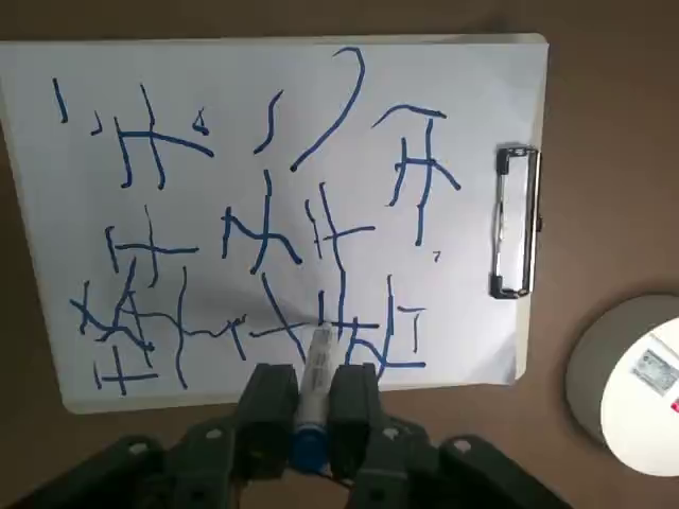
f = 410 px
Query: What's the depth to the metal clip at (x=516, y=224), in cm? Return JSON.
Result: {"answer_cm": 25.7}
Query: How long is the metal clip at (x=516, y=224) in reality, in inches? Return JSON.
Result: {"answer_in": 3.8}
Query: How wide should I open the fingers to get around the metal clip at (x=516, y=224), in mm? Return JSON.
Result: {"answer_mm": 31}
